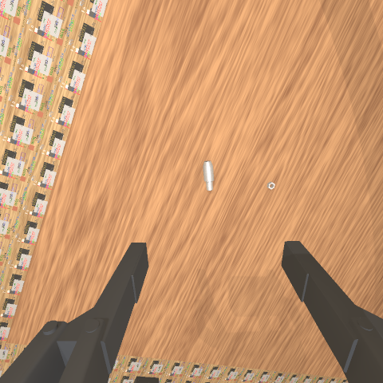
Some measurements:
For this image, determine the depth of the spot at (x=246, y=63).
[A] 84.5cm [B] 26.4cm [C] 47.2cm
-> [B] 26.4cm
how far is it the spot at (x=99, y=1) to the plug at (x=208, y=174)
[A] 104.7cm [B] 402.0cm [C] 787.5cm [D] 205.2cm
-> [A] 104.7cm
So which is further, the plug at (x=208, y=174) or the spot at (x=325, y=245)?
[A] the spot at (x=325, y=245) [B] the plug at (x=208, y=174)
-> [A] the spot at (x=325, y=245)
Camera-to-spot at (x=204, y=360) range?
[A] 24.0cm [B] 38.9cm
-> [B] 38.9cm
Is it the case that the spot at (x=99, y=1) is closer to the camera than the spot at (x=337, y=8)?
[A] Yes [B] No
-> [B] No
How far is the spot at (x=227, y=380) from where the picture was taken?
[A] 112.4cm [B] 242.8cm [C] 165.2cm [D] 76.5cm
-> [C] 165.2cm
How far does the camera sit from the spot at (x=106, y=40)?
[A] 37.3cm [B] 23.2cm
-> [B] 23.2cm
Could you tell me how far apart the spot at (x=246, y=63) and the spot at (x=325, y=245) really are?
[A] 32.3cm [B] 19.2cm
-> [A] 32.3cm
